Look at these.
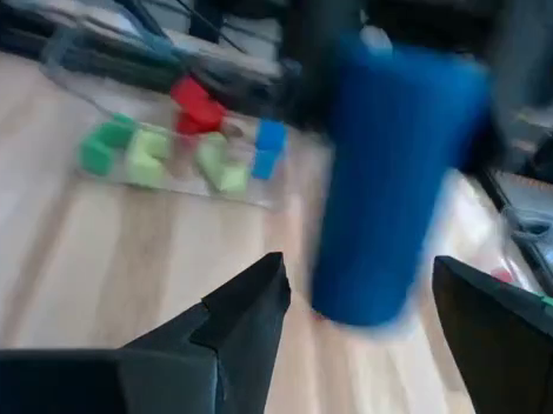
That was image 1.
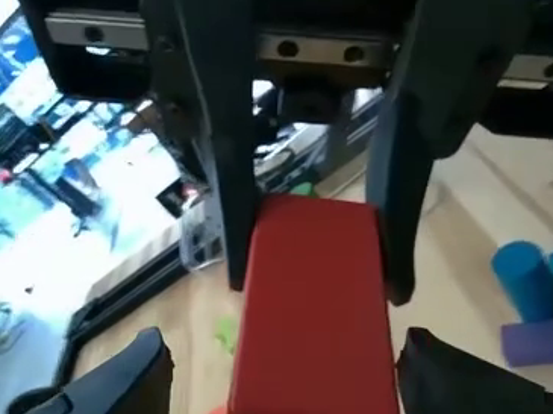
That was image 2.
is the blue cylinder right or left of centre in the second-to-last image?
Right.
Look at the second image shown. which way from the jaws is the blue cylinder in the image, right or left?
Right.
